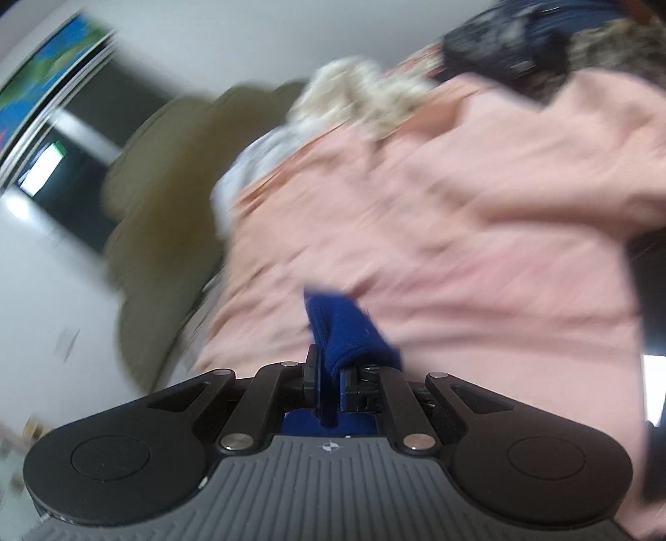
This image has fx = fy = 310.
Q: Can you tell me which is farther away, point (451, 262) or point (94, 114)?
A: point (94, 114)
Q: Say the depth of point (469, 37). (Unit: meters) A rough figure will do.
A: approx. 0.34 m
Q: Range to point (229, 278) (meters)? A rough figure will do.
A: approx. 0.71 m
Q: Is point (254, 277) out past 1 m from the camera?
A: no
Q: In this image, which is closer: point (224, 532) or point (86, 186)?
A: point (224, 532)
Q: Tell me the distance between point (469, 37) and point (229, 278). (Unit: meters) A rough figure will do.
A: approx. 0.70 m
